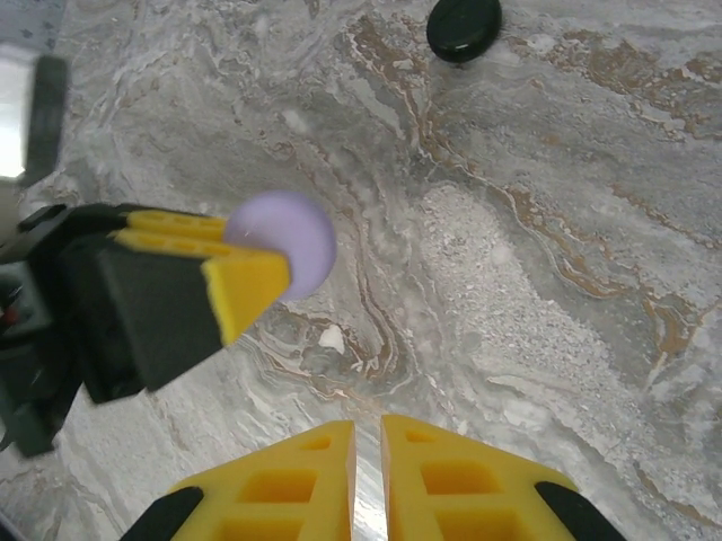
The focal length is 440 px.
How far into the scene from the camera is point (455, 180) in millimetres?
286

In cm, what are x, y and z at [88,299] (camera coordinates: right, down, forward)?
(-9.4, 1.0, 15.1)

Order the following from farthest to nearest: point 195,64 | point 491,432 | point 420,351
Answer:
point 195,64, point 420,351, point 491,432

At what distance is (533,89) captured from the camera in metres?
0.271

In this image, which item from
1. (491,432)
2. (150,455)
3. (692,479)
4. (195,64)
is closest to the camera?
(692,479)

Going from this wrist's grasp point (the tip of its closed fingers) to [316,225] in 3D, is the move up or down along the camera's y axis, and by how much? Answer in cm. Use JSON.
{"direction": "up", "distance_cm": 5.4}

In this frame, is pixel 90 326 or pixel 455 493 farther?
pixel 90 326

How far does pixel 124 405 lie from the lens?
1.315 ft

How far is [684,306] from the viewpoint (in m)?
0.219

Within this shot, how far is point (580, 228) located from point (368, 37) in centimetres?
21.5

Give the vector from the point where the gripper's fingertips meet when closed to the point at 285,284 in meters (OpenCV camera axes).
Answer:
(-0.034, -0.030, 0.096)

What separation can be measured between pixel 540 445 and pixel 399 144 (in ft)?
0.688

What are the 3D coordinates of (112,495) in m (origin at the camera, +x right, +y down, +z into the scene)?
(-0.224, 0.201, 0.390)

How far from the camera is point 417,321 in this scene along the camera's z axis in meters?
0.283

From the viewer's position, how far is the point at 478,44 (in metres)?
0.278

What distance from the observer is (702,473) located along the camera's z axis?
20.6 centimetres

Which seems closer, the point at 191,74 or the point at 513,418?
the point at 513,418

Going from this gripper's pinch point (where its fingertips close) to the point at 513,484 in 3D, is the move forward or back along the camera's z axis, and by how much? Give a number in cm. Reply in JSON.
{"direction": "back", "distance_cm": 3.0}

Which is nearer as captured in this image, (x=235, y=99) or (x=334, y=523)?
(x=334, y=523)

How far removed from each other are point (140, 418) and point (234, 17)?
380 mm

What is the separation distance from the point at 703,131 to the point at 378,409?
24.1cm

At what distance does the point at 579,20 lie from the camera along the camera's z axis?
26.5 cm

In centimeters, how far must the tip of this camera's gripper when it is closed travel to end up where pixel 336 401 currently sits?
21.5

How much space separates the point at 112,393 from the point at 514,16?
1.021 ft

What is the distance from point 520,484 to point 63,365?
0.146 metres

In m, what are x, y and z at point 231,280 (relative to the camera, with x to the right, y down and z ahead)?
(-0.049, 0.003, 0.164)

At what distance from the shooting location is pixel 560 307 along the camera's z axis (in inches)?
9.68
